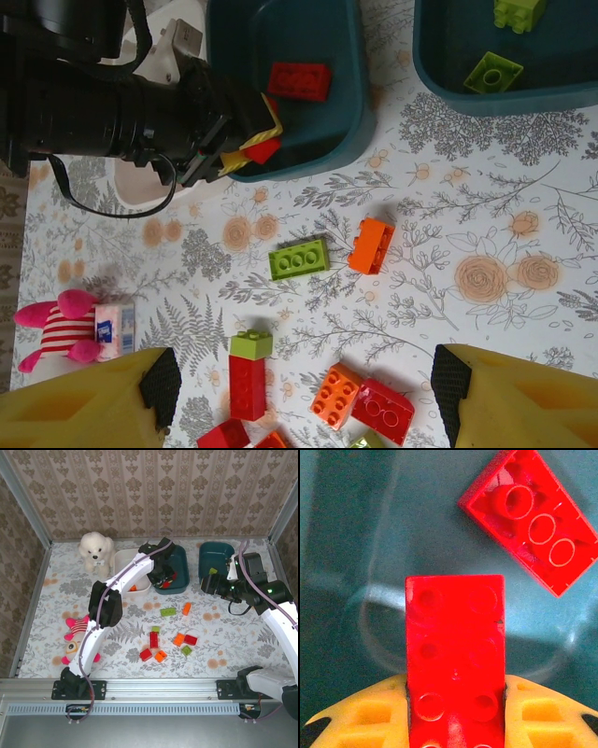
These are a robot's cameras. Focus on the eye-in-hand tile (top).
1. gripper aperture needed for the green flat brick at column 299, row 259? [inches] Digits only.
1.2
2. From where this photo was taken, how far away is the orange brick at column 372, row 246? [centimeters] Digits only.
31.6
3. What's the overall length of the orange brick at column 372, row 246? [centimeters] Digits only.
4.8
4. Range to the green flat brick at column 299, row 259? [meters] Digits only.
0.377
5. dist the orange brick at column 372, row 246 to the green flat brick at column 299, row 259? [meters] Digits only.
0.089
